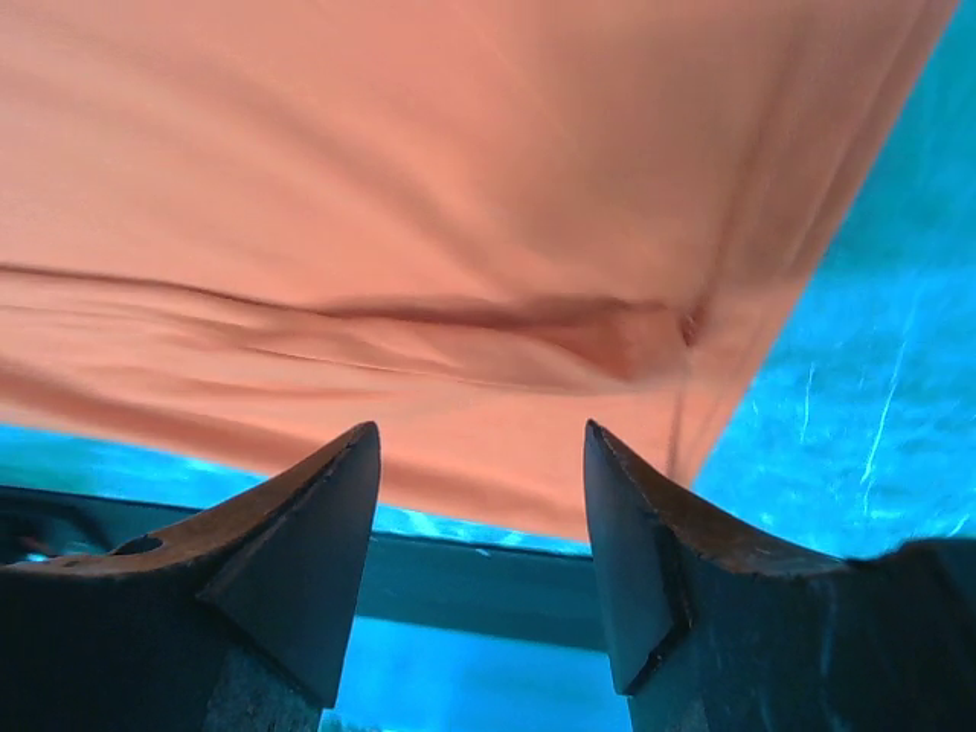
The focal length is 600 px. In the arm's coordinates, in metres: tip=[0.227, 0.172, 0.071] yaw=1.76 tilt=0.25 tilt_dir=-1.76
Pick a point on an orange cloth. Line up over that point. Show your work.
Orange cloth: pixel (485, 224)
Going straight down, the gripper lands at: (525, 301)
Gap right in the picture ≈ -0.012 m
Gap up in the picture ≈ 0.027 m
Picture right, in the arm's axes = (cos(yaw), sin(yaw)) = (cos(1.76), sin(1.76)) = (-0.188, 0.982)
Picture up, in the arm's axes = (-sin(yaw), cos(yaw)) = (-0.982, -0.188)
Move = gap right × picture right + gap up × picture up = -0.012 × (-0.188, 0.982) + 0.027 × (-0.982, -0.188) = (-0.024, -0.017) m
Target = tip + move = (0.227, 0.172) + (-0.024, -0.017) = (0.203, 0.155) m
Distance to move = √((-0.024)² + (-0.017)²) = 0.029 m
Lined up before the move (within 0.02 m)? 0.029 ≥ 0.02, so no
